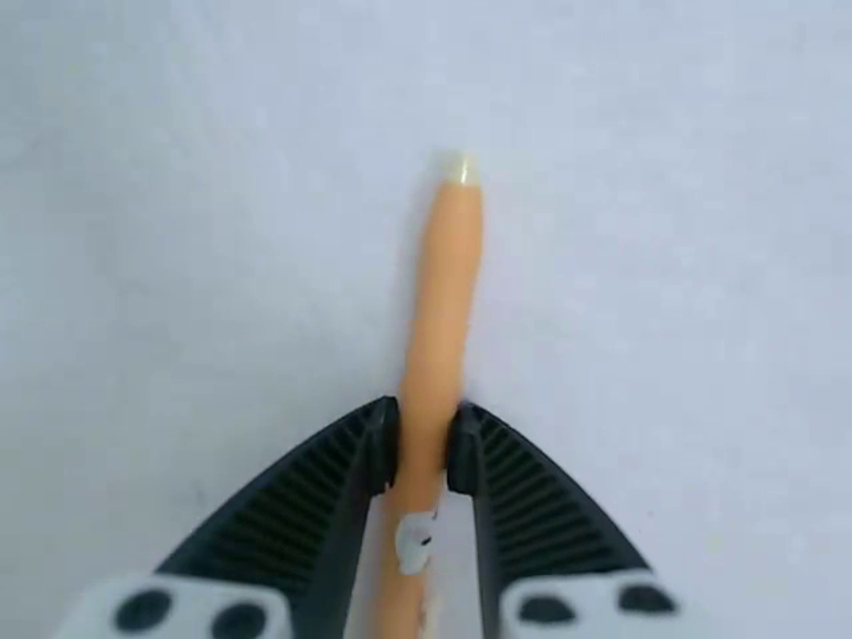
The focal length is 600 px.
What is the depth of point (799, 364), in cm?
13.1
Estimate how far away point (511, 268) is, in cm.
12.8
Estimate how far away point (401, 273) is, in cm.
13.1
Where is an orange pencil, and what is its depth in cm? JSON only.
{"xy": [450, 249], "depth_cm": 12.4}
